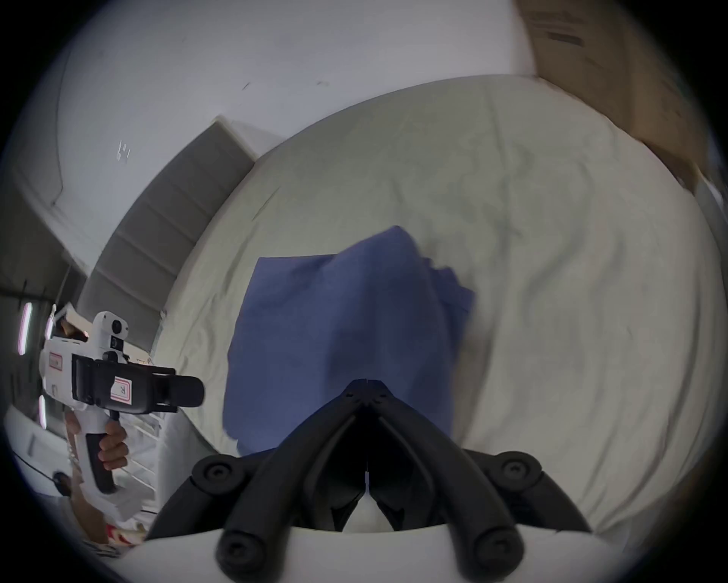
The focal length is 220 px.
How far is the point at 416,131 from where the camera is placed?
33.3 cm

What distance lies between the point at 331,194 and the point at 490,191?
0.797ft

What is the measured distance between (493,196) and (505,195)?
1.4 centimetres

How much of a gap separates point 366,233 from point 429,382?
0.177 metres

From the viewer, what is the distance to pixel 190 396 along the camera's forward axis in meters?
0.139

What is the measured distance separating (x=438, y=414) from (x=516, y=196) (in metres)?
0.229

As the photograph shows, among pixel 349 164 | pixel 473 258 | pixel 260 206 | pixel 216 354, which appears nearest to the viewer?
pixel 473 258

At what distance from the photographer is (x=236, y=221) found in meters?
0.510

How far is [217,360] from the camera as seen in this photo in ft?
0.883

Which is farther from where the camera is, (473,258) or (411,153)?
(411,153)

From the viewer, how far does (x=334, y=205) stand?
311 mm

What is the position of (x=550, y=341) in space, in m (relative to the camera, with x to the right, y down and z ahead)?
(0.139, 0.036, 0.118)

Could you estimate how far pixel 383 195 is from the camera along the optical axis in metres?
0.272

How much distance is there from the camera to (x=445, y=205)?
8.60 inches

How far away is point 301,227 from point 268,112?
1002 mm

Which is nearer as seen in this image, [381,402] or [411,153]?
[381,402]

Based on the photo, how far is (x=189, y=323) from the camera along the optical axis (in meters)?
0.371

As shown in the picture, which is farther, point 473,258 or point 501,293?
point 473,258

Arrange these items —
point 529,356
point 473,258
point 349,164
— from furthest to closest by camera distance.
1. point 349,164
2. point 473,258
3. point 529,356

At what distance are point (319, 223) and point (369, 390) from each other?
26.4cm

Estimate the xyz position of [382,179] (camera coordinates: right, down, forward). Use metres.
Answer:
(0.027, -0.168, 0.293)

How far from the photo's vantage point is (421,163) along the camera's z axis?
0.901 ft

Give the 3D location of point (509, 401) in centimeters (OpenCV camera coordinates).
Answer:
(10.1, 7.6, 11.5)
